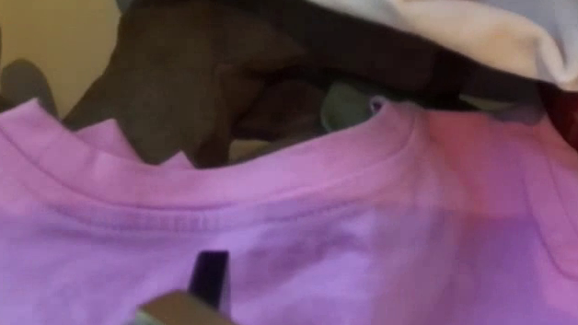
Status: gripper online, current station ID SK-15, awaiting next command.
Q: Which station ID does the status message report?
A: The status message reports station ID SK-15.
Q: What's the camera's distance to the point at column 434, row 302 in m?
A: ~0.183 m
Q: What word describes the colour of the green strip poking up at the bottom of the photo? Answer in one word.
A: Black
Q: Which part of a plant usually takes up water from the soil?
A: The roots
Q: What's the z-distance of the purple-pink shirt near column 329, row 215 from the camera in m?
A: ~0.178 m
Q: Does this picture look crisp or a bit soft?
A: A bit soft and blurry
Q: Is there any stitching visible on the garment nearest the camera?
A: Yes, a line of stitching runs along below its neckline.
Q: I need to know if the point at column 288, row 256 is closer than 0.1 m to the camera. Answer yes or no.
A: No
